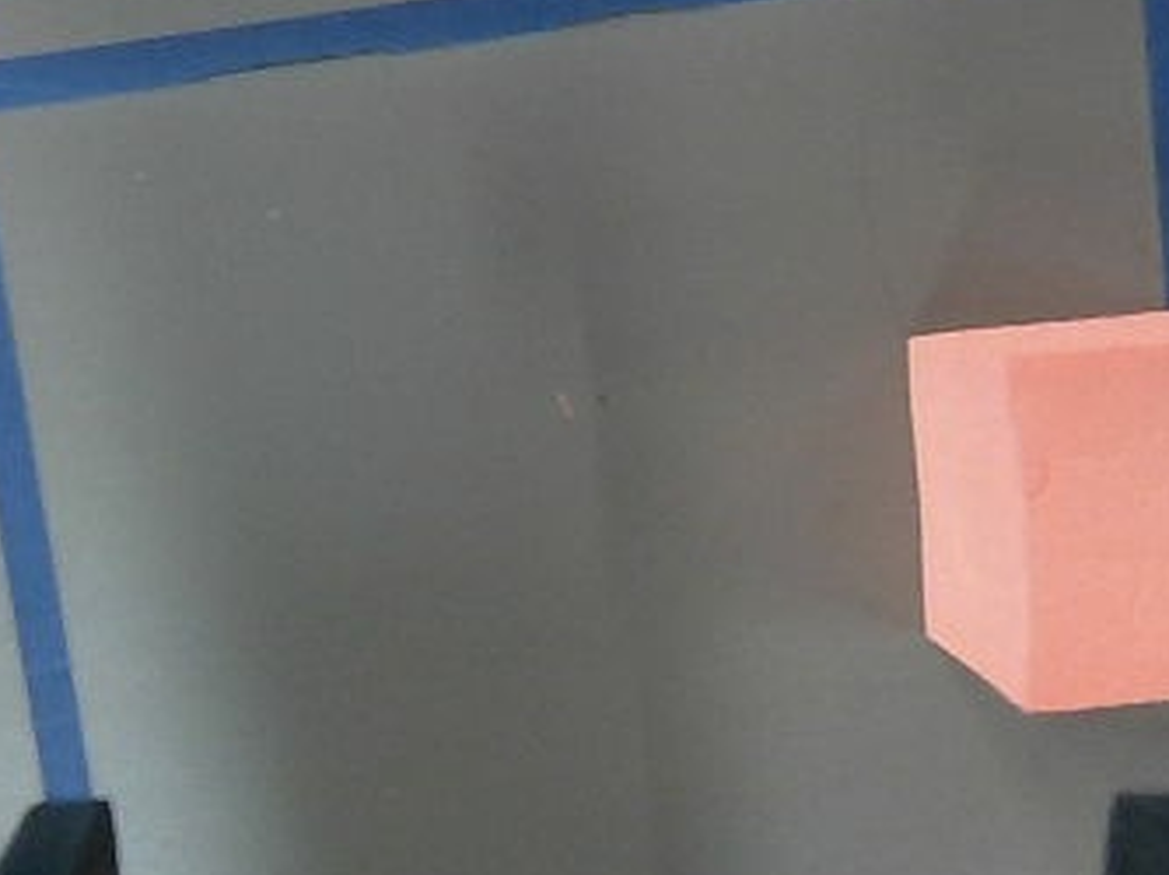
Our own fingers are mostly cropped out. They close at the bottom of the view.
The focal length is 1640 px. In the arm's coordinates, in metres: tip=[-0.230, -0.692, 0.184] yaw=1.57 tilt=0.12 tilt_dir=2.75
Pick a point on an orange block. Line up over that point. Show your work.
Orange block: at (1135, 477)
Where the gripper would land: (526, 555)
Error right in the image ≈ 0.102 m
Error up in the image ≈ 0.021 m
Image right, in the arm's axes = (cos(yaw), sin(yaw)) = (cos(1.57), sin(1.57)) = (0.001, 1.000)
Image up, in the arm's axes = (-sin(yaw), cos(yaw)) = (-1.000, 0.001)
Move = error right × image right + error up × image up = 0.102 × (0.001, 1.000) + 0.021 × (-1.000, 0.001) = (-0.021, 0.102) m
Target = tip + move = (-0.230, -0.692) + (-0.021, 0.102) = (-0.251, -0.590) m
Length of the move = √((-0.021)² + 0.102²) = 0.104 m
Lined up to begin with (within 0.02 m)? 0.104 ≥ 0.02, so no
